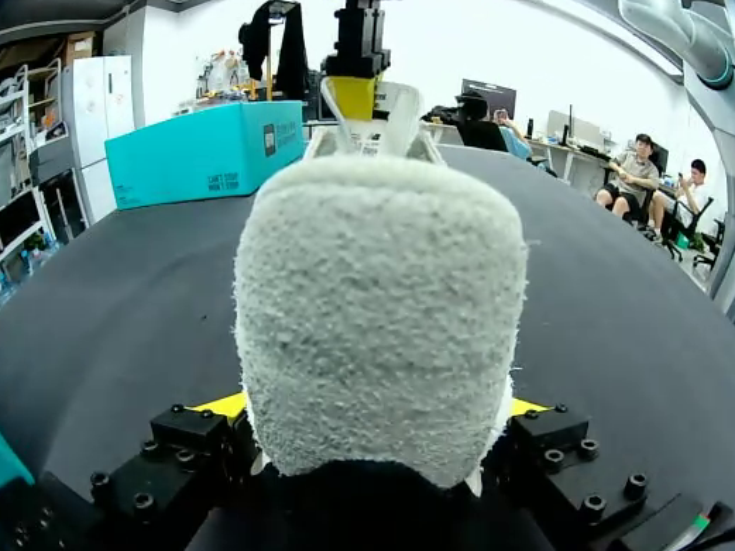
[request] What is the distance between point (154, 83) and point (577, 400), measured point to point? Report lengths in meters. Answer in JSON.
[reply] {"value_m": 3.84}
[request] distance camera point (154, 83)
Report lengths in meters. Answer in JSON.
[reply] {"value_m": 2.12}
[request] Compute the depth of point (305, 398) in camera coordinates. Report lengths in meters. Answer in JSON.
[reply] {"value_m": 0.05}
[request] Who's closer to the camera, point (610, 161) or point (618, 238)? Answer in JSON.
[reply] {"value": "point (618, 238)"}
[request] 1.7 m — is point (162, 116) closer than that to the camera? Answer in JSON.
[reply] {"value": false}
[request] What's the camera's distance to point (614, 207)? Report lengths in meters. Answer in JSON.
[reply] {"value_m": 1.87}
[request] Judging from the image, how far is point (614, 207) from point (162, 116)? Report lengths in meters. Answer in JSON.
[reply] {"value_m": 4.61}
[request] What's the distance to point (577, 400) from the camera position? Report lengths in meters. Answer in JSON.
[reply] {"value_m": 0.12}
